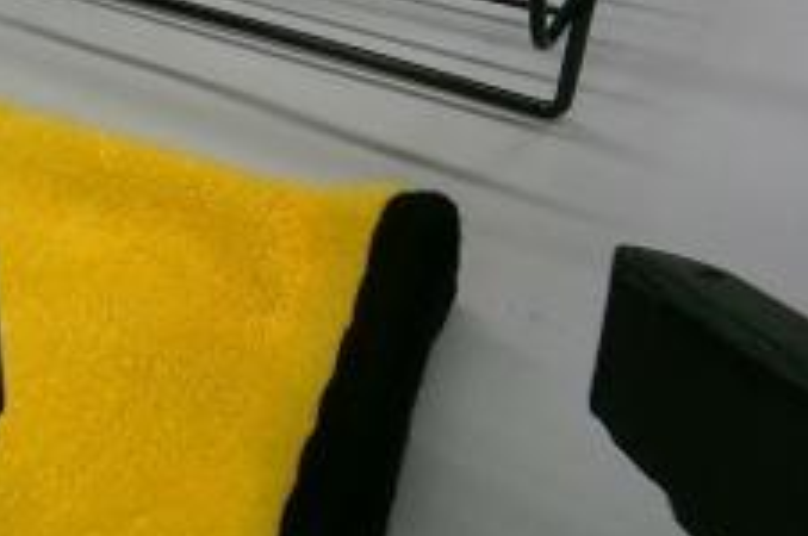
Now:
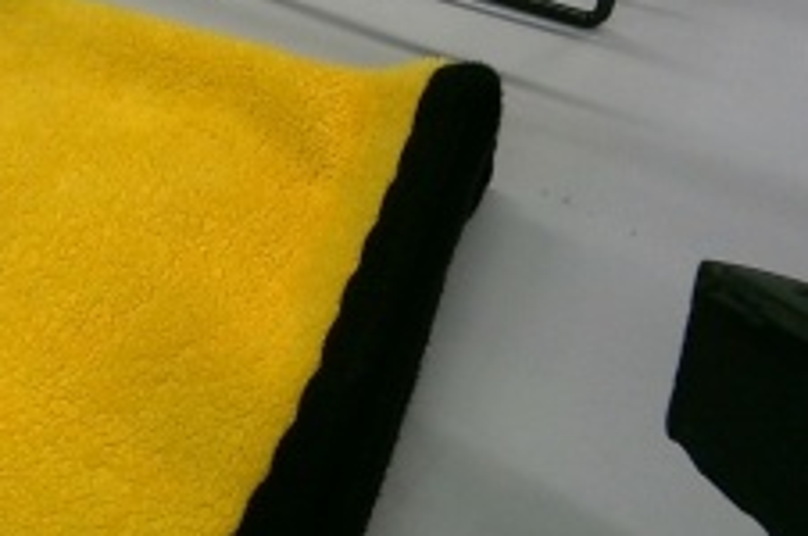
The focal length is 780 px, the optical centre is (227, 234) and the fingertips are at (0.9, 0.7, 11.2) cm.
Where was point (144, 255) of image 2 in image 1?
[93, 406]
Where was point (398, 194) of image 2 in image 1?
[356, 341]
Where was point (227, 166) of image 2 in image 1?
[177, 297]
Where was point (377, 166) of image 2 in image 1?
[334, 300]
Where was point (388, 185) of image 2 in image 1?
[345, 328]
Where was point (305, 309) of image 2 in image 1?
[263, 469]
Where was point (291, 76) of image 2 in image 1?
[241, 199]
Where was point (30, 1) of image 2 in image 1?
out of view
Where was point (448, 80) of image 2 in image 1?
[403, 209]
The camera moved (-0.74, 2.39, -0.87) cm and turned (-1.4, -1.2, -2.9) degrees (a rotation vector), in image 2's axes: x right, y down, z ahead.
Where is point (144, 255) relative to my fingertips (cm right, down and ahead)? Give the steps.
Match in image 1: (93, 406)
Lens distortion: small
Without the rotation = (93, 406) rotated by (1.4, 1.2, 2.9) degrees = (102, 379)
Parallax in y = 379 - 255 = 124 px
Pixels from centre = 379 - 234 = 145 px
Depth = (focal length × move down - pixels from centre × move ahead) / parallax = (780 × 2.39 - 145 × (-0.87)) / 124 = (1864.2 - (-126.15)) / 124 = 1990.35 / 124 = 16.1 cm
Right of the camera = (x - centre x) × depth / focal length = (144 - 227) × 16.1 / 780 = -1.7 cm
Down from the camera = (y - centre y) × depth / focal length = (255 - 234) × 16.1 / 780 = 0.4 cm
Offset = (right, down, depth) - fingertips = (-1.7, 0.4, 16.1) - (0.9, 0.7, 11.2) = (-2.6, -0.3, 4.9) cm
Between the fingers? no
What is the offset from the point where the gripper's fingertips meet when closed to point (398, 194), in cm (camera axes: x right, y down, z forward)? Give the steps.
Match in image 1: (356, 341)
Lens distortion: small
Without the rotation = (356, 341) rotated by (1.4, 1.2, 2.9) degrees = (367, 329)
Parallax in y = 329 - 194 = 135 px
Pixels from centre = 329 - 234 = 95 px
Depth = (focal length × move down - pixels from centre × move ahead) / parallax = (780 × 2.39 - 95 × (-0.87)) / 135 = (1864.2 - (-82.65)) / 135 = 1946.85 / 135 = 14.4 cm
Right of the camera = (x - centre x) × depth / focal length = (398 - 227) × 14.4 / 780 = 3.2 cm
Down from the camera = (y - centre y) × depth / focal length = (194 - 234) × 14.4 / 780 = -0.7 cm
Offset = (right, down, depth) - fingertips = (3.2, -0.7, 14.4) - (0.9, 0.7, 11.2) = (2.3, -1.4, 3.2) cm
Between the fingers? no
